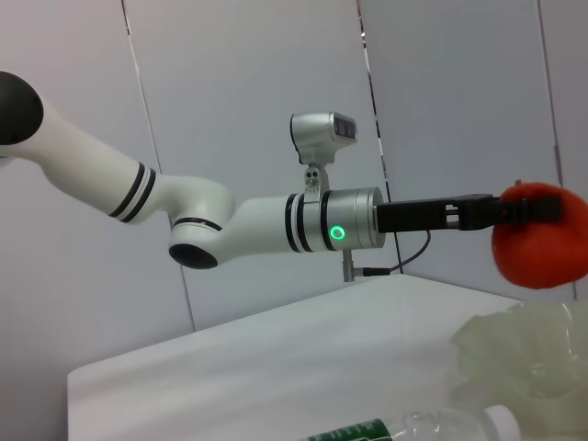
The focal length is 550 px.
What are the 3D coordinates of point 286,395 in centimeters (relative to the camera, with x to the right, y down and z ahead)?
(-1.5, 19.0, 60.9)

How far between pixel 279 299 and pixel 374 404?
446 millimetres

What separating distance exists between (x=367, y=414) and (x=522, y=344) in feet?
0.569

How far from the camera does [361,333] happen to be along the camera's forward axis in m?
0.766

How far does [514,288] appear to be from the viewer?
0.790 metres

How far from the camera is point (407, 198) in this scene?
980 mm

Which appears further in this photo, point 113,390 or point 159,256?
point 159,256

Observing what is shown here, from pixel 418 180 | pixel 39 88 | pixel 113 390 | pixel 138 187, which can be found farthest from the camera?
pixel 418 180

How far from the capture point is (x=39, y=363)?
0.838 m

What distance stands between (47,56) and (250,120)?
0.315m

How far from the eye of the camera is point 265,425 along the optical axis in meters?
0.548

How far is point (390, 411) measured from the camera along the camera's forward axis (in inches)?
21.04

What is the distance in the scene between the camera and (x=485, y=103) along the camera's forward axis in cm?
75.2

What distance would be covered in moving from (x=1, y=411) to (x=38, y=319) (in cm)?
14.3

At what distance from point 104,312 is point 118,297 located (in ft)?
0.103

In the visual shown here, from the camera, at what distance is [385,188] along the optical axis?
1.031 m

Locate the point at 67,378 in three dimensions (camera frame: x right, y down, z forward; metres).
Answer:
(-0.330, 0.222, 0.798)

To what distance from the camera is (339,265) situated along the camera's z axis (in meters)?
1.020

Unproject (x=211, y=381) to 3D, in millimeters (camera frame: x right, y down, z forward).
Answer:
(-109, 197, 686)

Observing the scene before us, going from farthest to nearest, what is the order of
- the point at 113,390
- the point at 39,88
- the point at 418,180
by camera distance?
the point at 418,180
the point at 39,88
the point at 113,390

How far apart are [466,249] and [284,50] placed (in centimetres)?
44.4

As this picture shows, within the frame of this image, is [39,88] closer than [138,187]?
No

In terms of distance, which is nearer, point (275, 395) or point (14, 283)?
point (275, 395)
